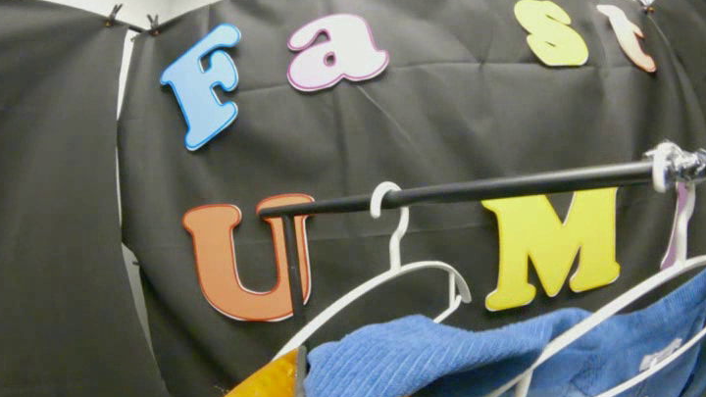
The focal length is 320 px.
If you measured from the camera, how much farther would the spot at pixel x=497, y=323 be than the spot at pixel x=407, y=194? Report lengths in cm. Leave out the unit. 26.9
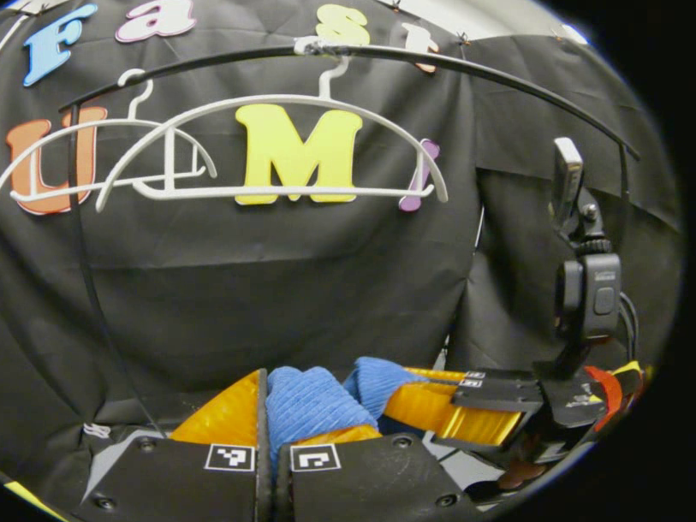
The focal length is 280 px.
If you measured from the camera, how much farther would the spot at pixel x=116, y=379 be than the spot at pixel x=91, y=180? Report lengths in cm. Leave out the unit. 17.1
